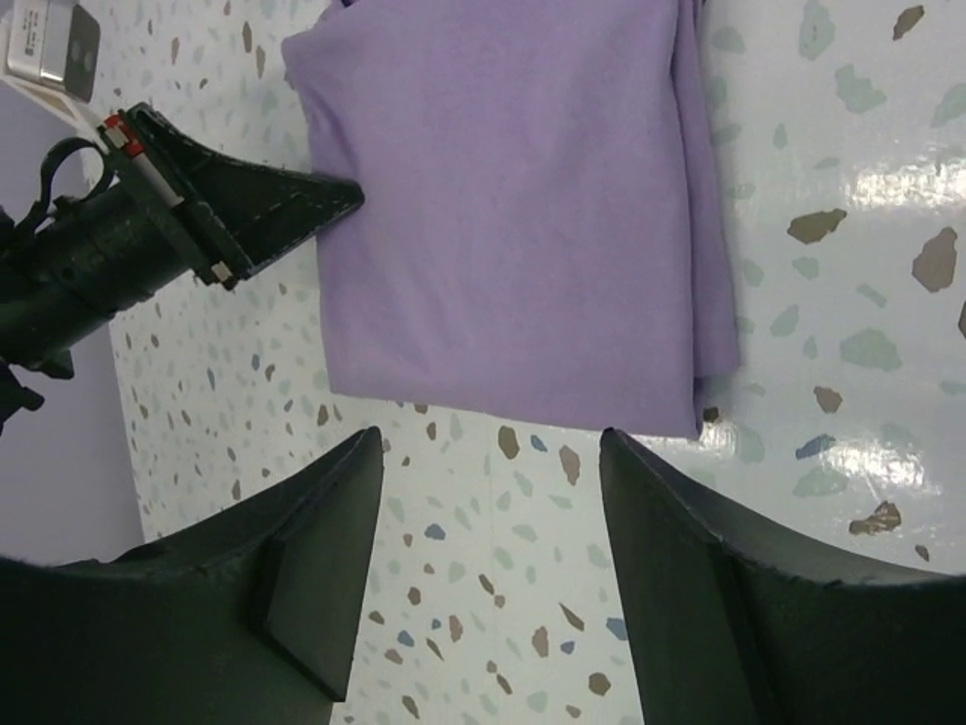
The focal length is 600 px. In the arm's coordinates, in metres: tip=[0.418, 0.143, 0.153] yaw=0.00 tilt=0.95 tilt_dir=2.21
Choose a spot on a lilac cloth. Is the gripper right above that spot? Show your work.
Lilac cloth: pixel (529, 271)
Where the gripper would land: (688, 376)
Offset right in the picture ≈ -0.083 m
Offset up in the picture ≈ 0.043 m
Picture right, in the arm's axes = (cos(yaw), sin(yaw)) = (cos(0.00), sin(0.00)) = (1.000, 0.000)
Picture up, in the arm's axes = (-sin(yaw), cos(yaw)) = (0.000, 1.000)
Move = offset right × picture right + offset up × picture up = -0.083 × (1.000, 0.000) + 0.043 × (0.000, 1.000) = (-0.083, 0.043) m
New position = tip + move = (0.418, 0.143) + (-0.083, 0.043) = (0.335, 0.186) m
Distance to move = √((-0.083)² + 0.043²) = 0.093 m
Lined up (within 0.02 m)? 0.093 ≥ 0.02, so no
